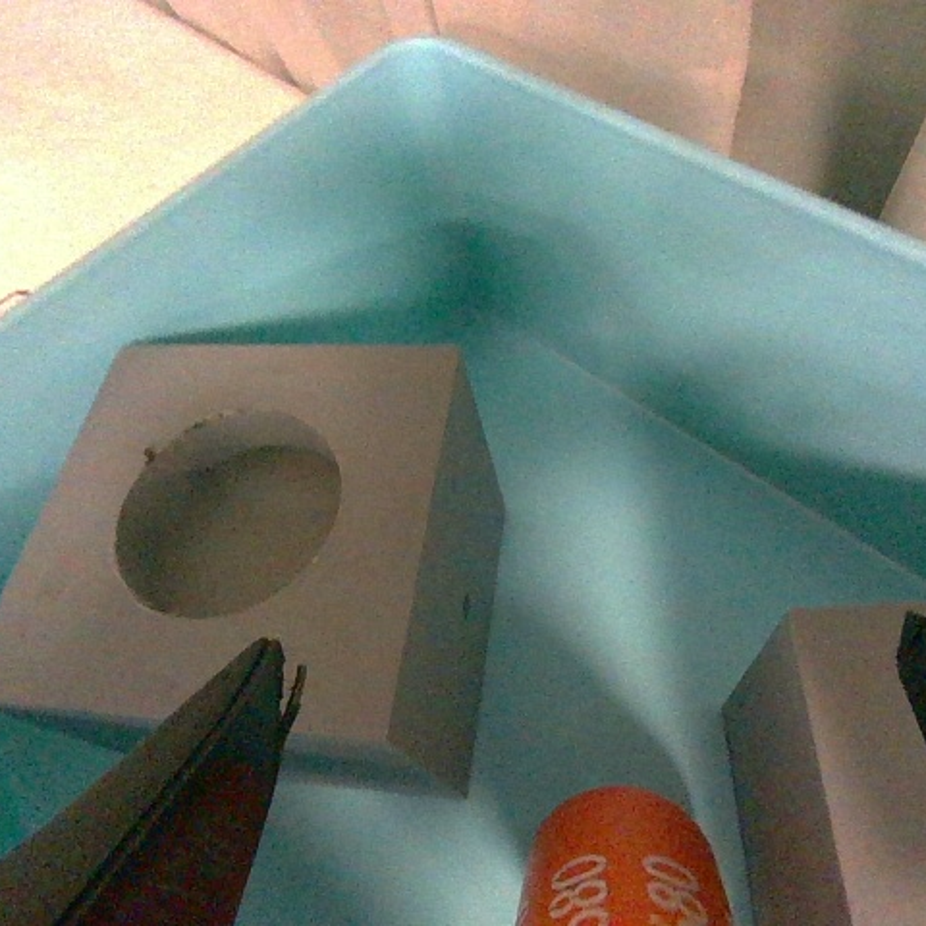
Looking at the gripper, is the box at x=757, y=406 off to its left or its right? Right.
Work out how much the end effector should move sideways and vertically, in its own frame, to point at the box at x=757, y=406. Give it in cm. Right 6.9 cm, down 2.8 cm.
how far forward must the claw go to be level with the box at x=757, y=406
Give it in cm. 13.4 cm.
